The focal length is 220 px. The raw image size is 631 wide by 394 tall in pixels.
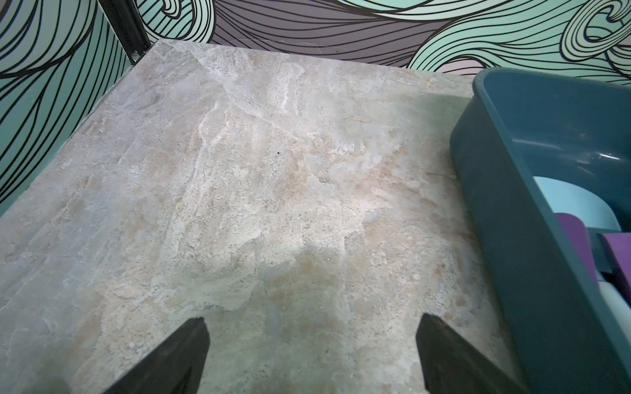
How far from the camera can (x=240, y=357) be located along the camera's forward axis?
0.443 ft

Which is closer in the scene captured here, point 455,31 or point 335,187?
point 335,187

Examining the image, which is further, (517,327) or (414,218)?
(414,218)

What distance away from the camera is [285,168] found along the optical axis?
8.55 inches

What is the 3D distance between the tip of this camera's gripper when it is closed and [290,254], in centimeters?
7.9

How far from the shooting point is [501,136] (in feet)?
0.52

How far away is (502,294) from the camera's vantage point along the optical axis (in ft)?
0.51

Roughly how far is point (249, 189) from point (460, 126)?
218mm

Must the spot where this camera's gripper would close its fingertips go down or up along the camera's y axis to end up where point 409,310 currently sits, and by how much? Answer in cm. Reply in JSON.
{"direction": "down", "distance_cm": 2.4}

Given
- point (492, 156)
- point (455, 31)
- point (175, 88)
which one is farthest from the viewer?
point (455, 31)

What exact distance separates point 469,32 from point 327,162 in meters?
0.34

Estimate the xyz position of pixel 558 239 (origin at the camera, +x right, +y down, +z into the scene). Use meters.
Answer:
(0.129, 0.020, 0.115)

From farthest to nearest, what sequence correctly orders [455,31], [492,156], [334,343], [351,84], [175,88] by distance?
[455,31]
[351,84]
[175,88]
[492,156]
[334,343]

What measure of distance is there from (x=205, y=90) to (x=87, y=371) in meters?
0.26

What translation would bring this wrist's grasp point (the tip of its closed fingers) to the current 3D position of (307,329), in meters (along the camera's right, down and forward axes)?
(-0.003, 0.030, 0.051)

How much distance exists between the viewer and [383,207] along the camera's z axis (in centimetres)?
20.3

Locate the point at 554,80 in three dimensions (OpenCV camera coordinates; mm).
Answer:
(245, -112, 222)

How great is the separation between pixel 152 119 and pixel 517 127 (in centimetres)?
41.4

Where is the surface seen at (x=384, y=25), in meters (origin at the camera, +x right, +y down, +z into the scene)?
(0.115, -0.261, 0.353)

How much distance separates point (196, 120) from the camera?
0.24m

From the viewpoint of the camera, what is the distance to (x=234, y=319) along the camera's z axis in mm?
145

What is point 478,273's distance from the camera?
0.18 m

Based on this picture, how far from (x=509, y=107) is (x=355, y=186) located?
0.651 feet

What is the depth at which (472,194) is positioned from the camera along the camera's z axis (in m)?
0.20

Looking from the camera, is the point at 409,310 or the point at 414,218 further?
the point at 414,218

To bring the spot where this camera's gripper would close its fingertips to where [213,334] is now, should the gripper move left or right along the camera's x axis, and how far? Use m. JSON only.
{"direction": "left", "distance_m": 0.063}

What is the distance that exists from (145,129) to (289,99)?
160 mm
